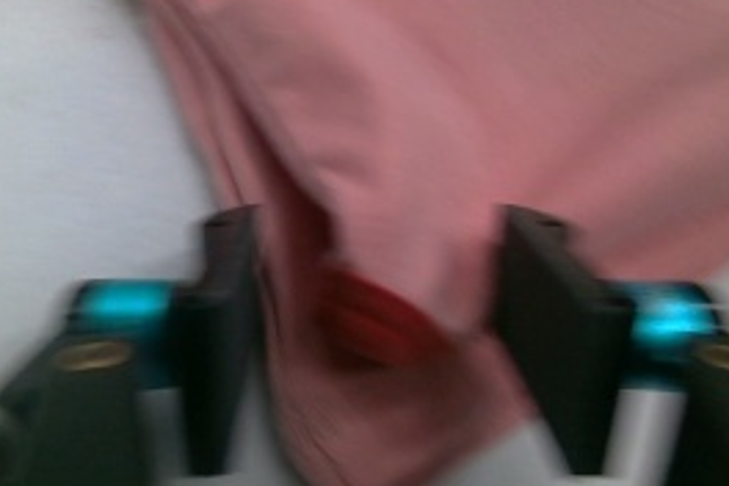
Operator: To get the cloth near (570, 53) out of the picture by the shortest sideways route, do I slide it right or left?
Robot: Right
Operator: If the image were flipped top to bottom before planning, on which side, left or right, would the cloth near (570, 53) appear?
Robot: Right
